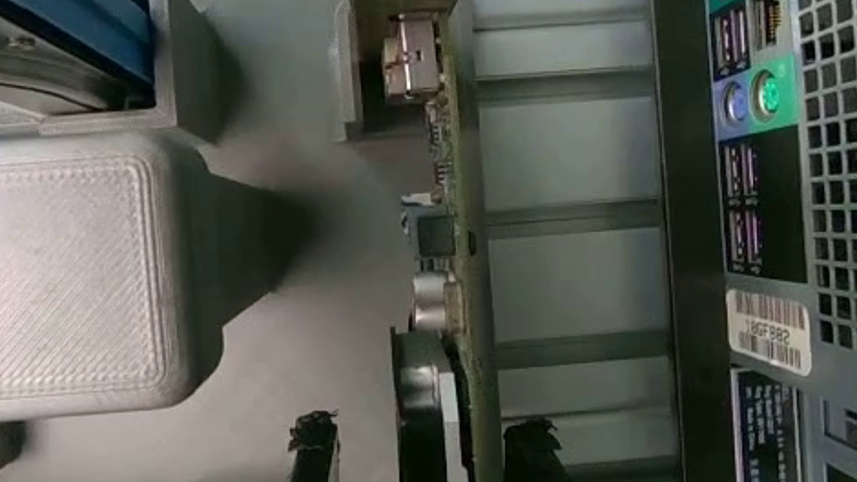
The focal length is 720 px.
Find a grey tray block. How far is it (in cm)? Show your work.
Location: (48, 276)
Opposite edges: (100, 135), (125, 411)
Apparent size = √((125 - 100)² + (411 - 135)²) = 277 px
Physical size ≈ 2.8 cm
Depth = focal length · physical size / apparent size = 720 · 2.8 / 277 = 7.3 cm
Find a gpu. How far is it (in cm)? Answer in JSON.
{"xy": [442, 313], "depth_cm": 14.0}
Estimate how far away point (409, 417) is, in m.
0.138
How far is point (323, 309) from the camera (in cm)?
21.2
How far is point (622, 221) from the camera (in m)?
0.217
